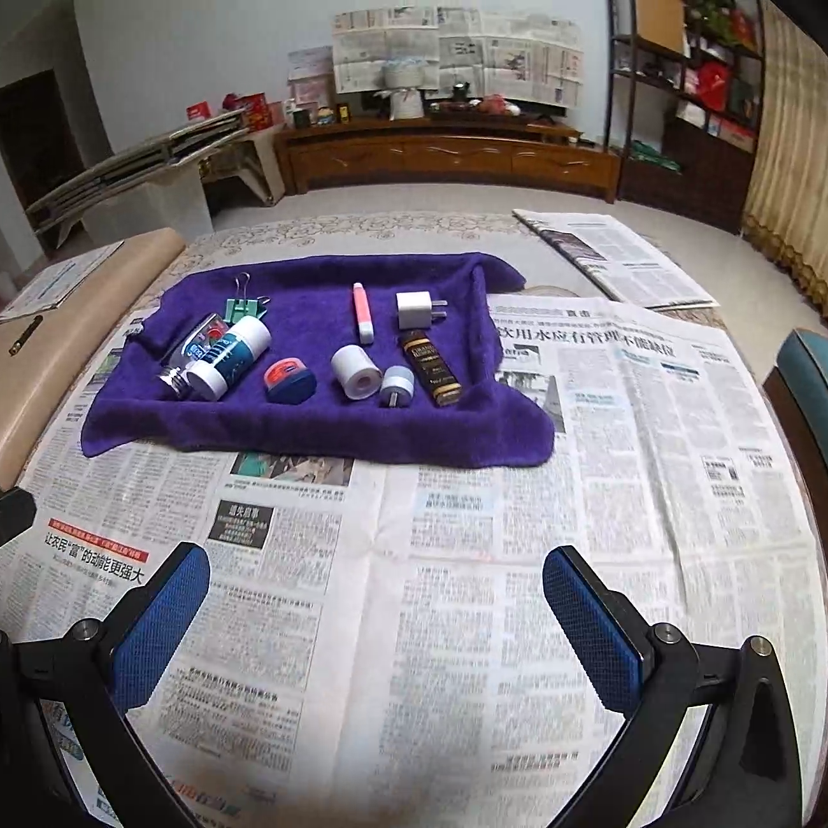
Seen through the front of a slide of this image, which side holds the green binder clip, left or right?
Left
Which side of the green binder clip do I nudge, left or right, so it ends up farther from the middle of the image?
Right
